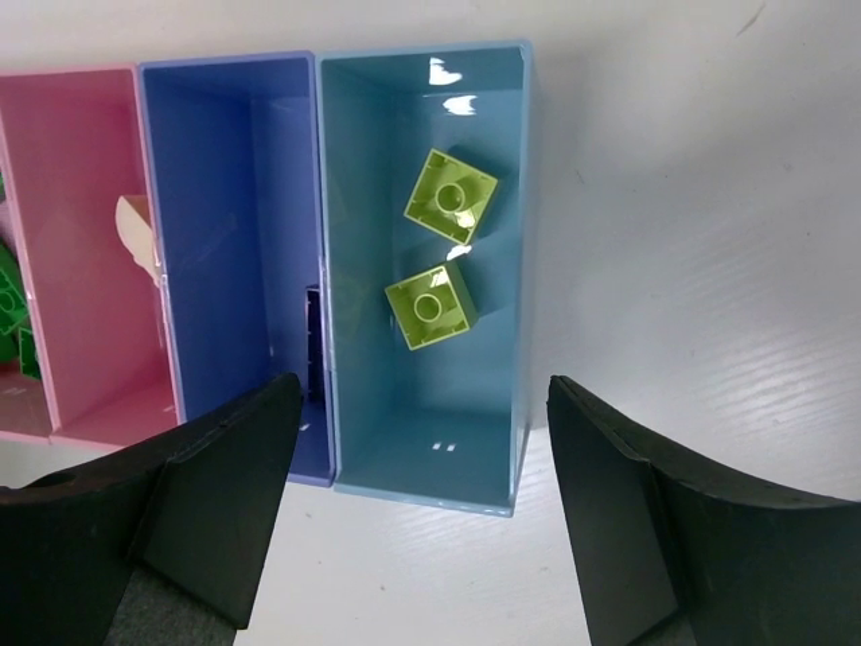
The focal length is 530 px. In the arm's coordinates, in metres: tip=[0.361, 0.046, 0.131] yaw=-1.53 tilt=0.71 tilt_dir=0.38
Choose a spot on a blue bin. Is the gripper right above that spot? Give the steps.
Blue bin: pixel (432, 424)
Spot straight below the gripper: (498, 311)
Gap right in the image ≈ -0.031 m
Gap up in the image ≈ -0.059 m
Image right, in the arm's axes = (cos(yaw), sin(yaw)) = (cos(-1.53), sin(-1.53)) = (0.041, -0.999)
Image up, in the arm's axes = (-sin(yaw), cos(yaw)) = (0.999, 0.041)
Move = gap right × image right + gap up × image up = -0.031 × (0.041, -0.999) + (-0.059) × (0.999, 0.041) = (-0.060, 0.029) m
New position = tip + move = (0.361, 0.046) + (-0.060, 0.029) = (0.301, 0.075) m
Length of the move = √((-0.060)² + 0.029²) = 0.067 m
Lined up (within 0.02 m)? 0.067 ≥ 0.02, so no
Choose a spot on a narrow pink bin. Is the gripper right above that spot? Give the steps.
Narrow pink bin: pixel (70, 124)
Spot straight below the gripper: (498, 311)
Gap right in the image ≈ -0.198 m
Gap up in the image ≈ 0.089 m
Image right, in the arm's axes = (cos(yaw), sin(yaw)) = (cos(-1.53), sin(-1.53)) = (0.041, -0.999)
Image up, in the arm's axes = (-sin(yaw), cos(yaw)) = (0.999, 0.041)
Move = gap right × image right + gap up × image up = -0.198 × (0.041, -0.999) + 0.089 × (0.999, 0.041) = (0.081, 0.201) m
New position = tip + move = (0.361, 0.046) + (0.081, 0.201) = (0.442, 0.247) m
Length of the move = √(0.081² + 0.201²) = 0.217 m
Lined up (within 0.02 m)? 0.217 ≥ 0.02, so no
